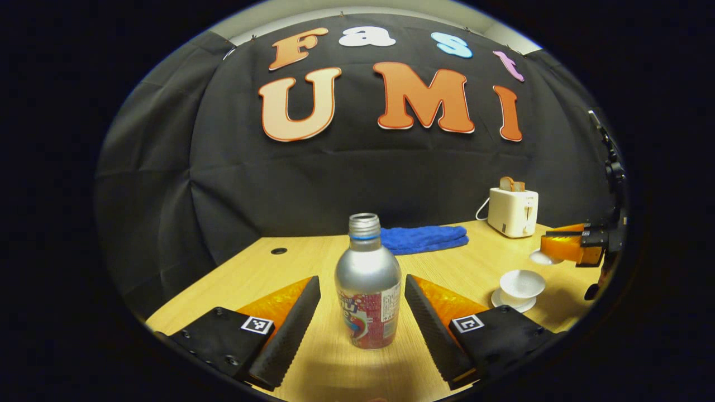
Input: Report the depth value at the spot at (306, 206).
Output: About 0.538 meters.
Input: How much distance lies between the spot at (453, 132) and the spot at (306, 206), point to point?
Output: About 0.548 meters.
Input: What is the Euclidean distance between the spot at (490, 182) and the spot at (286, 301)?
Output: About 0.726 meters.
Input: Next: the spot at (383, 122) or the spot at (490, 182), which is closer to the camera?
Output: The spot at (383, 122).
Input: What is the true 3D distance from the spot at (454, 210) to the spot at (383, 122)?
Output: About 0.406 meters.
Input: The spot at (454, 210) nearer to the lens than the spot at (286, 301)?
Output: No.
